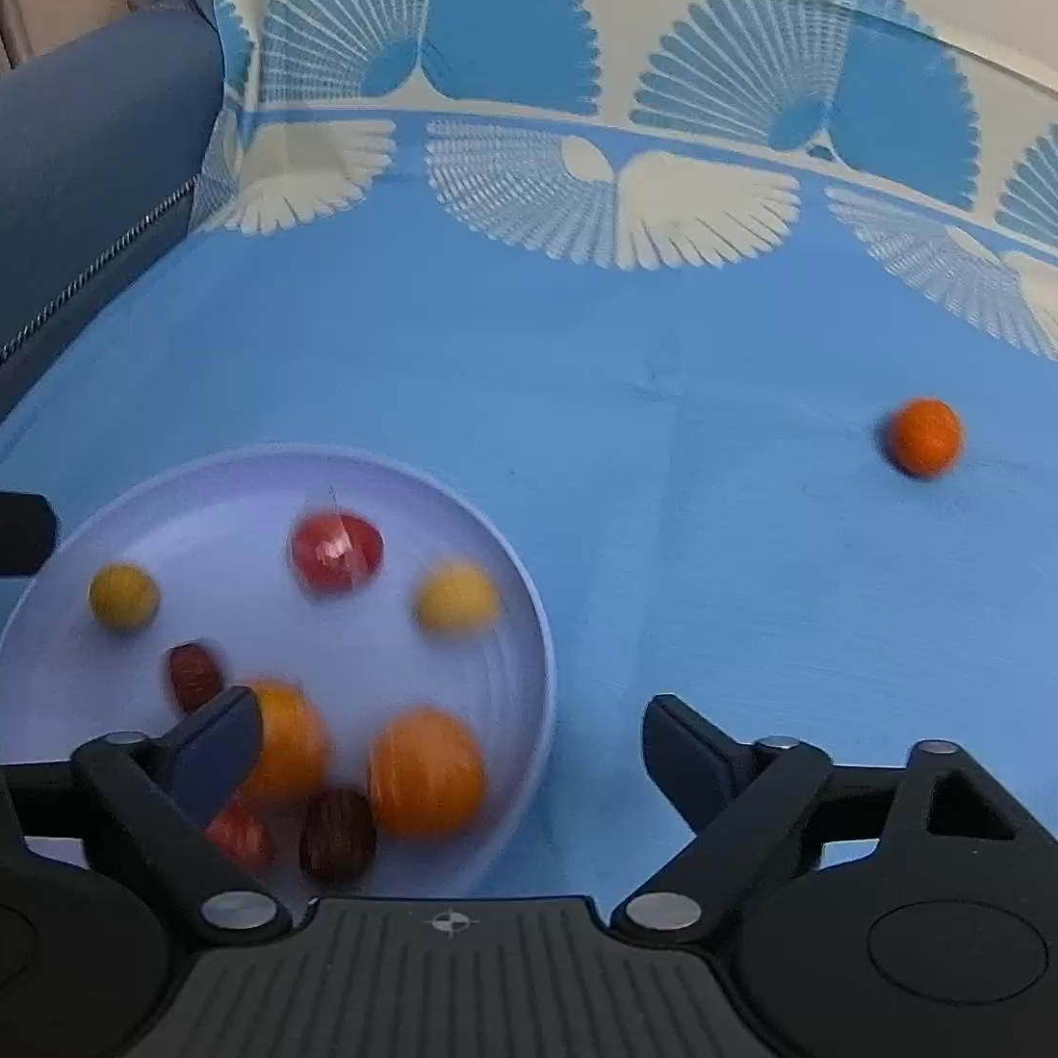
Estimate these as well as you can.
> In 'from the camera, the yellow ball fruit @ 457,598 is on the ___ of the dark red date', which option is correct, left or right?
right
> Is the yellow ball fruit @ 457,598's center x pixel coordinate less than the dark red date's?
no
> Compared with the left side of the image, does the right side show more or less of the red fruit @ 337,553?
less
